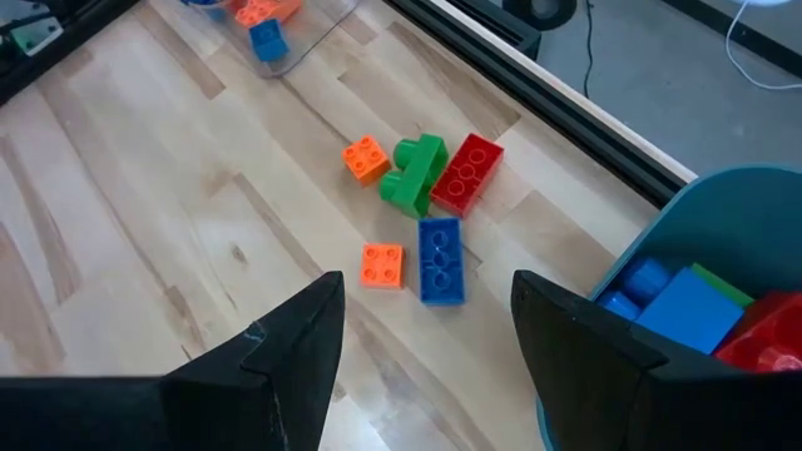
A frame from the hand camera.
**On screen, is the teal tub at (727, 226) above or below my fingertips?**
In the shot, the teal tub at (727, 226) is above the fingertips.

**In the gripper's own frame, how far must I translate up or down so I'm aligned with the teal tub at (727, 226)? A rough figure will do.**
Shift 28 mm down.

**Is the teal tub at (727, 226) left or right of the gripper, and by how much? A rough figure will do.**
It's 179 mm right.

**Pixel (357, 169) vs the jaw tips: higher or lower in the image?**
Pixel (357, 169) is higher in the image.

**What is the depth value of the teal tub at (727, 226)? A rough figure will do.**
Depth: 233 mm.

